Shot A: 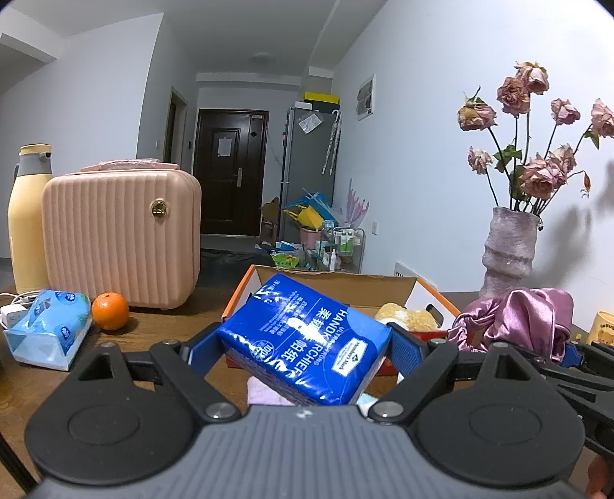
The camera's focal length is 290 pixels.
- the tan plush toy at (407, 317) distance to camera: 0.4m.
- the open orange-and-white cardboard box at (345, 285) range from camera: 0.5m.
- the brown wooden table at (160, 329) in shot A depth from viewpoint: 0.4m.
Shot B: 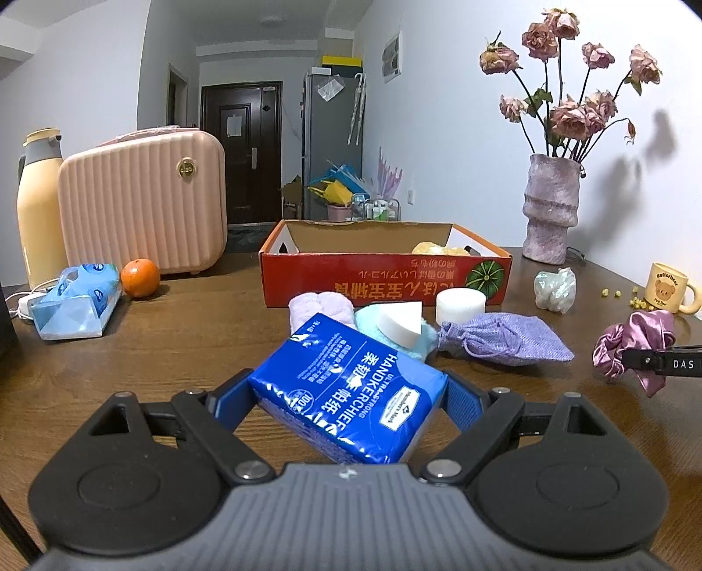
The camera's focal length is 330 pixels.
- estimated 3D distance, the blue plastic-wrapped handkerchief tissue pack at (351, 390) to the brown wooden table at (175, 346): 0.3m.
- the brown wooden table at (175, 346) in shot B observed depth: 0.3m.
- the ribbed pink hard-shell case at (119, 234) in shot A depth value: 0.4m.
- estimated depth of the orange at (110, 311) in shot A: 0.3m.
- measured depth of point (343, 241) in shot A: 2.0m.
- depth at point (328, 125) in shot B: 2.8m.
